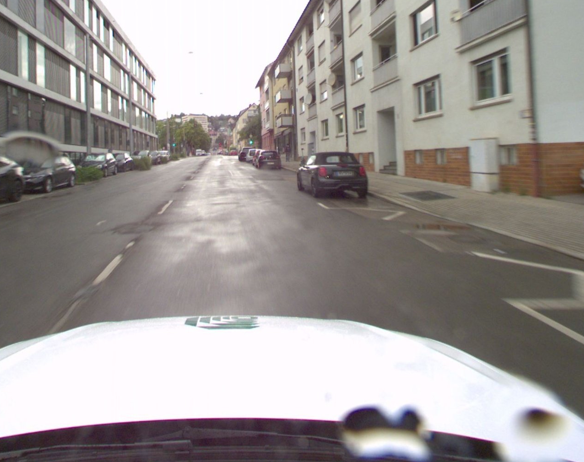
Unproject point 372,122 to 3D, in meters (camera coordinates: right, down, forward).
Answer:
(3.93, -5.35, 22.67)

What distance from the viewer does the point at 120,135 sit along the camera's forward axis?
4975 centimetres

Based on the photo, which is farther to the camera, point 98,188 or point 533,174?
point 98,188

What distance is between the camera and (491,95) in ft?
44.3

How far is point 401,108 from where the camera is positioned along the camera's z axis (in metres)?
19.1

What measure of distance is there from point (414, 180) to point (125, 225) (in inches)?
446

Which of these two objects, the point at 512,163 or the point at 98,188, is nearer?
the point at 512,163

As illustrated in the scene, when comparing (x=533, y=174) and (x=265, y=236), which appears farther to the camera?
(x=533, y=174)

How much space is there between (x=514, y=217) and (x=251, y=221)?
5.07 m

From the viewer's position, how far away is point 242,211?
10.6 metres

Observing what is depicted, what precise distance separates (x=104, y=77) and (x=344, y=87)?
1107 inches

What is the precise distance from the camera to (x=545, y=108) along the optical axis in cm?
1156

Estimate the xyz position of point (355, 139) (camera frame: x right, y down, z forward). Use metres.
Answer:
(3.48, -5.16, 25.77)

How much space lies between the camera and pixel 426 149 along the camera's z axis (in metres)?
17.5

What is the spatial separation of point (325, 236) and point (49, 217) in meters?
6.51

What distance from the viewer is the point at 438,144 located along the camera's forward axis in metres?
16.6

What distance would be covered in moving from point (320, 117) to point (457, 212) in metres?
24.3

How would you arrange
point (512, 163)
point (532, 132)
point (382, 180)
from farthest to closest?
point (382, 180), point (512, 163), point (532, 132)

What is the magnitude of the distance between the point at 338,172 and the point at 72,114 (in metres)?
27.5

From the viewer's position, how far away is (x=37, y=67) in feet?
84.1

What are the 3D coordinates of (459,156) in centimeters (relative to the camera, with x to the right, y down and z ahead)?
(527, -244, 1536)

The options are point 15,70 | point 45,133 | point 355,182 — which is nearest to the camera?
point 355,182

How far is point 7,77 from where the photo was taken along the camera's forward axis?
21.2 meters
